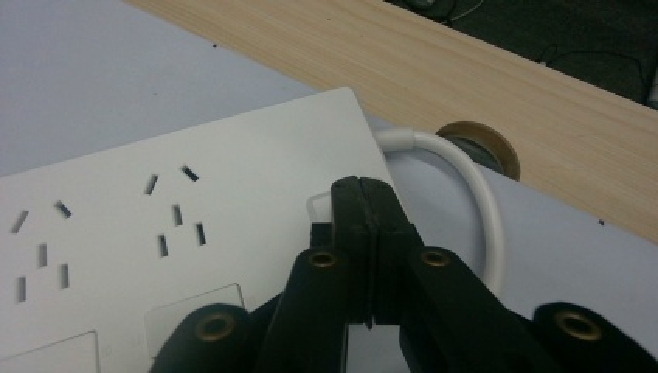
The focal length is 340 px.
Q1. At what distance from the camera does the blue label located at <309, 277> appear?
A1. no blue label in view

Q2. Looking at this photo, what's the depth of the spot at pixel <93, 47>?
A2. 17.7 cm

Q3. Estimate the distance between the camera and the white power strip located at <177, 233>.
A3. 11.4 cm

